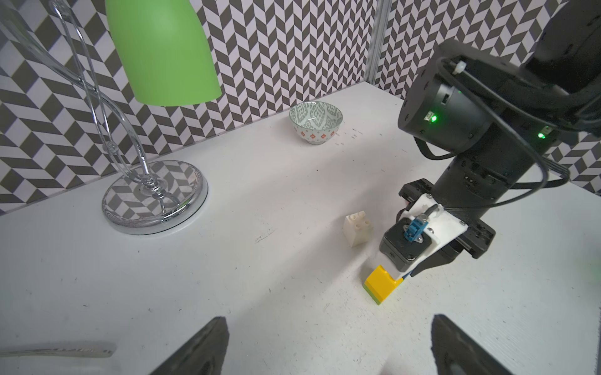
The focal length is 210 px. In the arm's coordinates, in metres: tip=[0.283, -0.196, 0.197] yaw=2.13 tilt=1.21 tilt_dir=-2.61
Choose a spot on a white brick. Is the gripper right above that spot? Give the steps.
White brick: pixel (357, 228)
Where the gripper would land: (307, 368)
Offset right in the image: about 0.067 m
Offset up in the image: about 0.146 m
Image right, in the arm's axes = (cos(yaw), sin(yaw)) = (cos(2.13), sin(2.13)) = (-0.531, 0.848)
Image up, in the arm's axes = (-sin(yaw), cos(yaw)) = (-0.848, -0.531)
Move = offset right * image right + offset up * image up = 0.067 * (-0.531, 0.848) + 0.146 * (-0.848, -0.531) = (-0.159, -0.021) m
Goal = tip + move = (0.283, -0.196) + (-0.159, -0.021) = (0.124, -0.217) m
Length of the move = sqrt((-0.159)^2 + (-0.021)^2) = 0.160 m
Lined up (within 0.02 m)? 0.160 >= 0.02, so no
